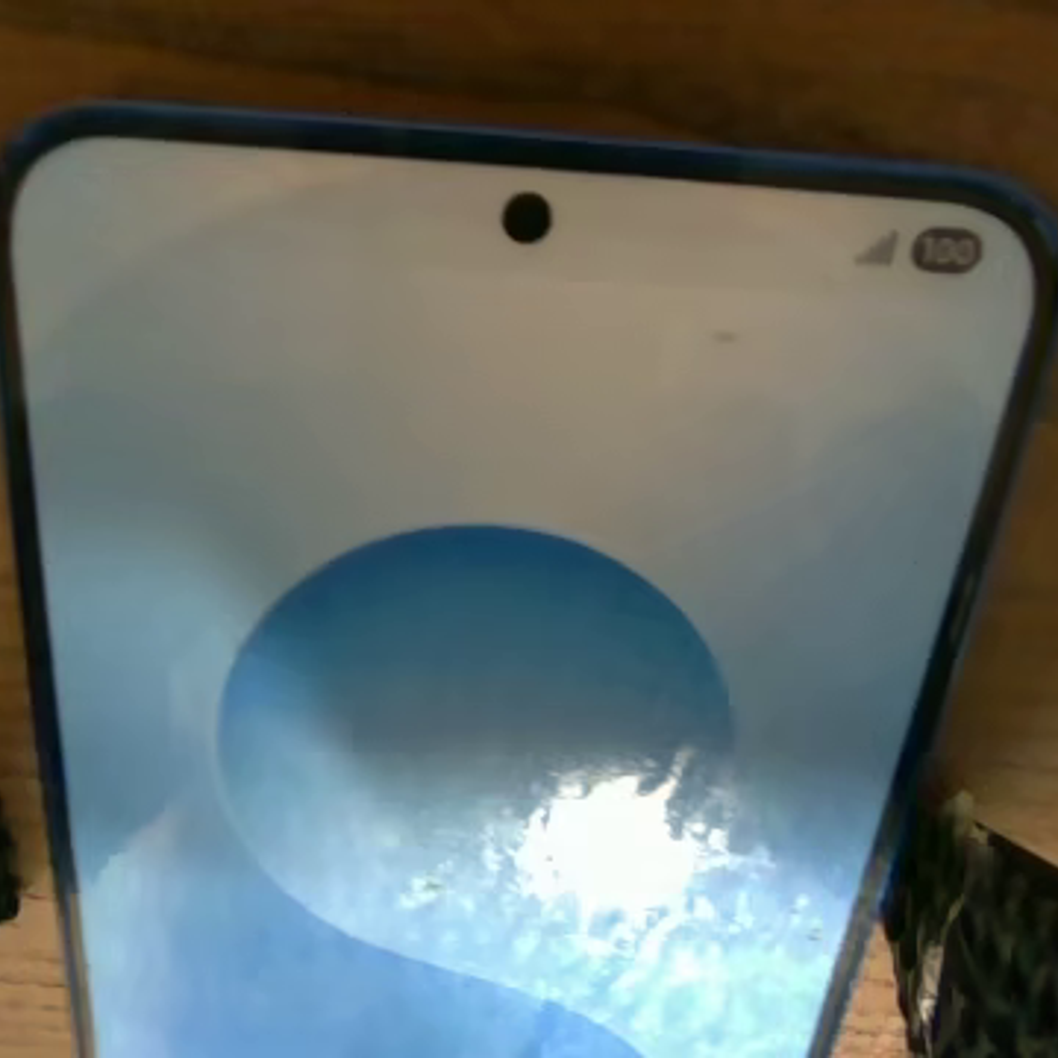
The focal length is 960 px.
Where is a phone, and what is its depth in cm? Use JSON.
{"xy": [515, 424], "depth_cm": 7.0}
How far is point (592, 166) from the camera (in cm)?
6.3
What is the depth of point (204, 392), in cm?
7.0
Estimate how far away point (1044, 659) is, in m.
0.086
